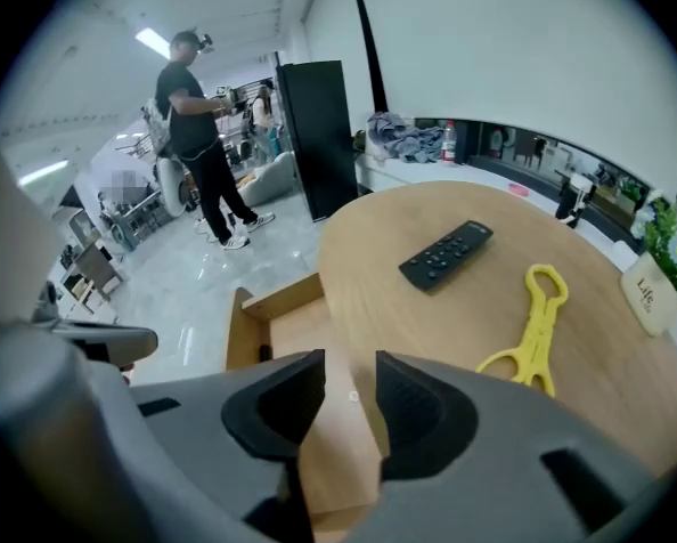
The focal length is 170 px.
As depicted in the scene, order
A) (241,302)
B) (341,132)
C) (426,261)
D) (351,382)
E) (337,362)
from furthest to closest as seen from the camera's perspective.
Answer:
(341,132) → (241,302) → (337,362) → (351,382) → (426,261)

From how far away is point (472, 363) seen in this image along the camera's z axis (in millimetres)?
108

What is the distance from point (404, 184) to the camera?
0.92 metres

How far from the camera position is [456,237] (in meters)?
0.19

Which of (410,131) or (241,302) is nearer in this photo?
(241,302)

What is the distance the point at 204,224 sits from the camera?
1996mm

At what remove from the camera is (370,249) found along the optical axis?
23.4 centimetres

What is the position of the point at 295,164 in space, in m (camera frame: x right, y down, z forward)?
(-0.306, -0.737, 1.061)

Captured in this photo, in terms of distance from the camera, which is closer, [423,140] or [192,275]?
[423,140]

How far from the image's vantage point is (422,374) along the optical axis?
6.9cm

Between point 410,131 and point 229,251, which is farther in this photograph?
point 229,251

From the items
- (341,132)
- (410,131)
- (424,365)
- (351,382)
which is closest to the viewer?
(424,365)

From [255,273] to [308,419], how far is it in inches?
41.14

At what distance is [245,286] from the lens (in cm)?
92.9

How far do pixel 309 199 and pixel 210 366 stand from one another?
3.811 ft

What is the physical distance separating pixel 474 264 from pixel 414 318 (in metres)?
0.11

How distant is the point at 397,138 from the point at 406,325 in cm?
111.4

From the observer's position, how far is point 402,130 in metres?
0.78

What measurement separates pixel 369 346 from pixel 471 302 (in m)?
0.11

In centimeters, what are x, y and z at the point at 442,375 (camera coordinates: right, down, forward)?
(4.8, 4.9, 6.4)

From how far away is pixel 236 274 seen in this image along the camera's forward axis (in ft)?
3.39

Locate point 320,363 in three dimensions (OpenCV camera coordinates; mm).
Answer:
(-11, 56, 98)

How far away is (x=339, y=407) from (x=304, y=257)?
88.6 cm
